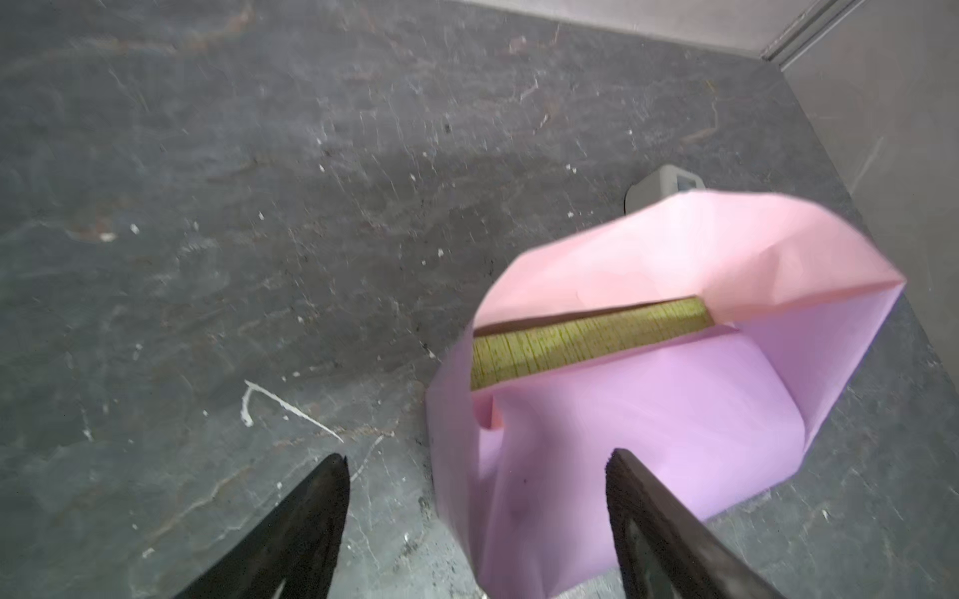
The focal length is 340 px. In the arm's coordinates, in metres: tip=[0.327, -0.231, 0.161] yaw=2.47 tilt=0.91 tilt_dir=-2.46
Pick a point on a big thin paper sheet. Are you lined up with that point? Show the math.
Big thin paper sheet: pixel (648, 415)
Going straight down, the gripper lands at: (417, 456)
Offset right in the picture ≈ 0.063 m
Offset up in the picture ≈ 0.016 m
Picture right, in the arm's axes = (cos(yaw), sin(yaw)) = (cos(2.47), sin(2.47)) = (-0.783, 0.622)
Picture up, in the arm's axes = (-sin(yaw), cos(yaw)) = (-0.622, -0.783)
Move = offset right * picture right + offset up * picture up = 0.063 * (-0.783, 0.622) + 0.016 * (-0.622, -0.783) = (-0.059, 0.027) m
New position = tip + move = (0.327, -0.231) + (-0.059, 0.027) = (0.268, -0.204) m
Distance to move = sqrt((-0.059)^2 + 0.027^2) = 0.065 m
Lined up (within 0.02 m)? 0.065 >= 0.02, so no
